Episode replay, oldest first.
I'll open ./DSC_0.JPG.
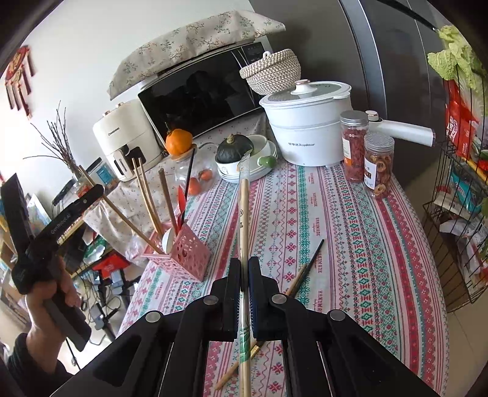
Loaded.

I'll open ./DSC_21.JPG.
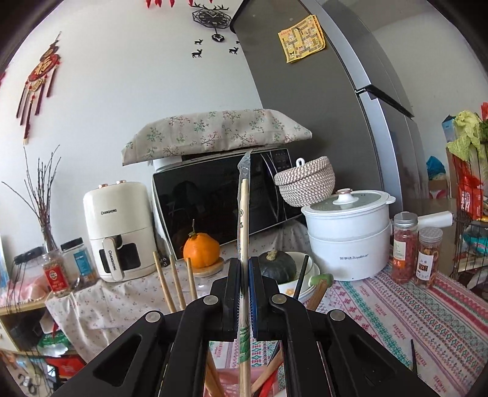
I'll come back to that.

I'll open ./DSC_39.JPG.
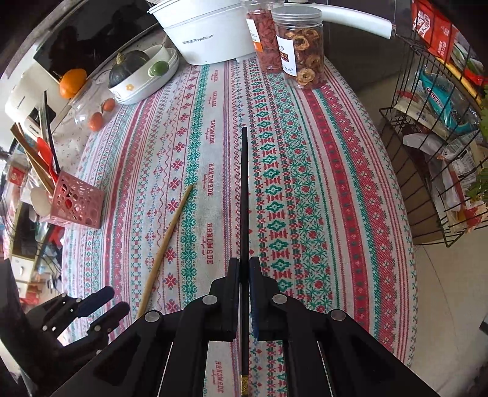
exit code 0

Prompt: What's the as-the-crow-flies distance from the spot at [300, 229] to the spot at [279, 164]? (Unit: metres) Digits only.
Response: 0.070

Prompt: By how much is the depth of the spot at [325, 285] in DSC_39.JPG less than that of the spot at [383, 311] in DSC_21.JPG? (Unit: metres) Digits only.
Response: 0.105

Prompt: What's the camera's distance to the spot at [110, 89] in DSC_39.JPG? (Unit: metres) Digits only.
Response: 0.248

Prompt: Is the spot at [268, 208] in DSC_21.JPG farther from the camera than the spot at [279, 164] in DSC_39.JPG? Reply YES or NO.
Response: YES.

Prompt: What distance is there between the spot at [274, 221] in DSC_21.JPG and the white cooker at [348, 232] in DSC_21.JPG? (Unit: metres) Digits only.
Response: 0.293

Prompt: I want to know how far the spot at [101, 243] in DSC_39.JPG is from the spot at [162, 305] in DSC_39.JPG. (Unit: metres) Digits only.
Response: 0.155

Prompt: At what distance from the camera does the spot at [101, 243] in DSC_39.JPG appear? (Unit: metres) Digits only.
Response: 0.229

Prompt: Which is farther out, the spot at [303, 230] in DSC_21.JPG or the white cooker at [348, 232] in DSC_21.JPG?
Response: spot at [303, 230] in DSC_21.JPG

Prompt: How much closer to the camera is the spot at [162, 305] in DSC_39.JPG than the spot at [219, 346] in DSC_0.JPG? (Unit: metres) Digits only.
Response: 0.053

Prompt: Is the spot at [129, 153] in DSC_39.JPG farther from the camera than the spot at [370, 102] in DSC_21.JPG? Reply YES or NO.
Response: NO.

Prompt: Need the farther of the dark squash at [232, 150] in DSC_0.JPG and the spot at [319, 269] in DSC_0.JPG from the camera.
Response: dark squash at [232, 150] in DSC_0.JPG

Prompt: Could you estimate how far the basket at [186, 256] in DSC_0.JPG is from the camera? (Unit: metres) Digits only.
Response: 0.298

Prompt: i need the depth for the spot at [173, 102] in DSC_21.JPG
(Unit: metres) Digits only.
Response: 0.733

